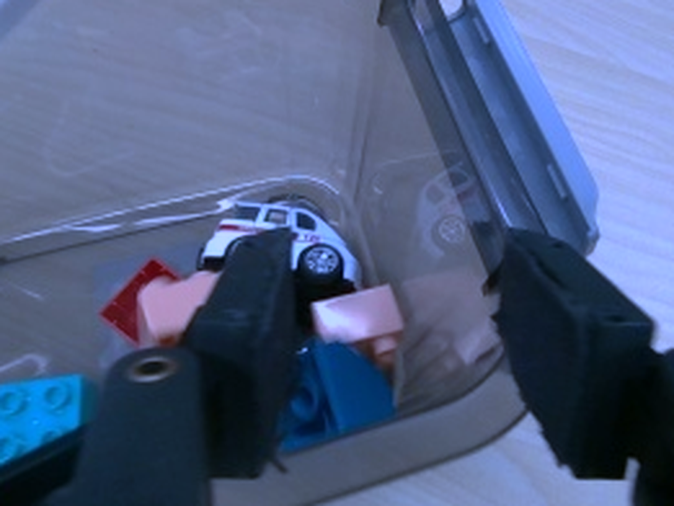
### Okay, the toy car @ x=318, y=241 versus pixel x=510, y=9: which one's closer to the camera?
the toy car @ x=318, y=241

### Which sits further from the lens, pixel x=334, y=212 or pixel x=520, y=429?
pixel x=334, y=212

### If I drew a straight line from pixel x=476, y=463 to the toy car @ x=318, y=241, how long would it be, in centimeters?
11.0 cm

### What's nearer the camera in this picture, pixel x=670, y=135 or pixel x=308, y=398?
pixel x=308, y=398

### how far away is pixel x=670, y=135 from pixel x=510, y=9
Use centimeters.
11.8 cm

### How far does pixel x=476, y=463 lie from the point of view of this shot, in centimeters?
22.8 cm

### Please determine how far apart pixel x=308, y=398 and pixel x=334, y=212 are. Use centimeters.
9.8 cm

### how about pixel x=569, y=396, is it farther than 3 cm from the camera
yes

